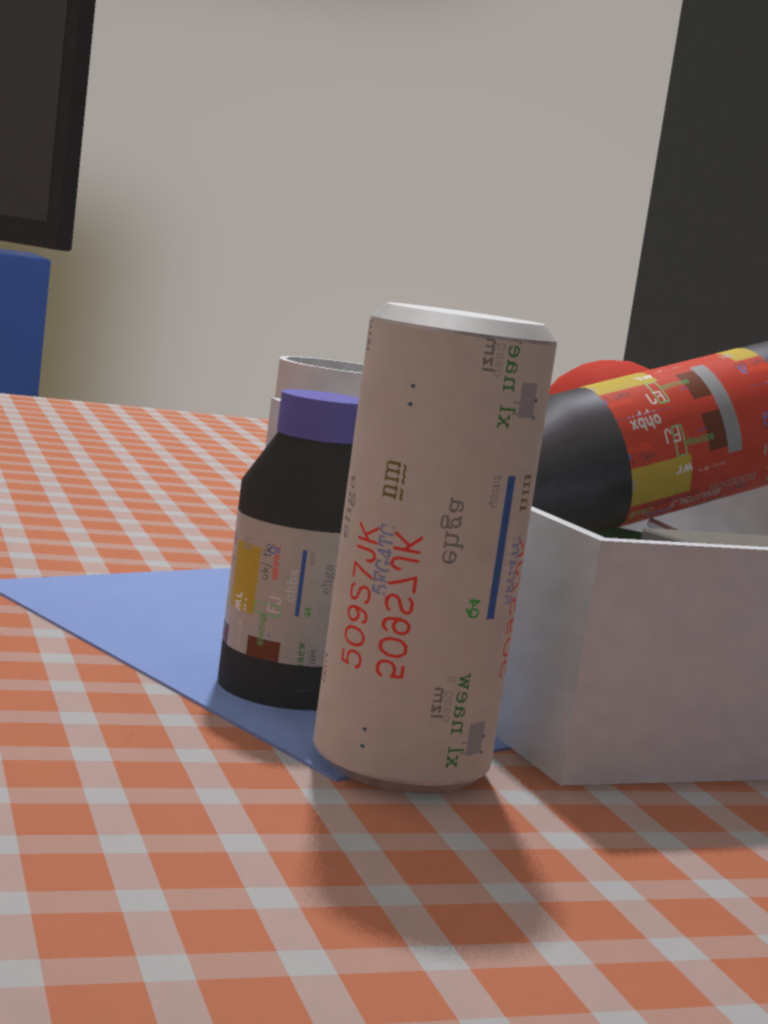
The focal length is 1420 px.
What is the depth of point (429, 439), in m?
0.381
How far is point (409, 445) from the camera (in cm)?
38.3
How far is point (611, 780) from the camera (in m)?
0.431
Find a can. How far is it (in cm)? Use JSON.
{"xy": [432, 545], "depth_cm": 38.5}
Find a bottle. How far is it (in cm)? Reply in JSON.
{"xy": [656, 441], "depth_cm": 53.7}
